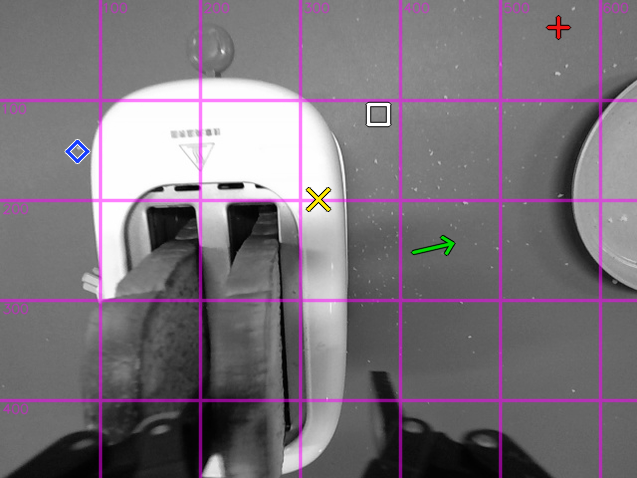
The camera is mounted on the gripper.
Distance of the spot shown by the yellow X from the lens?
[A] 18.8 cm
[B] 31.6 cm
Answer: A
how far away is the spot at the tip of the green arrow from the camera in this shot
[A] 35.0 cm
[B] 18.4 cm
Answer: A
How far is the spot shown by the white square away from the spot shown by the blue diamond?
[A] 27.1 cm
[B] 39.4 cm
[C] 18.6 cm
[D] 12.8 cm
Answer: A
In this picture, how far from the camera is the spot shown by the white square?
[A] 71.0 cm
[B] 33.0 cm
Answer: B
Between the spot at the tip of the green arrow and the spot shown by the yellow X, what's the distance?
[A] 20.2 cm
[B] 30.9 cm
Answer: A
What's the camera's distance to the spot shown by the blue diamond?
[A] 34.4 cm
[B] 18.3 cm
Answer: A
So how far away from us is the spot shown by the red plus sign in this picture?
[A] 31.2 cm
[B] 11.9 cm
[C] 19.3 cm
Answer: A
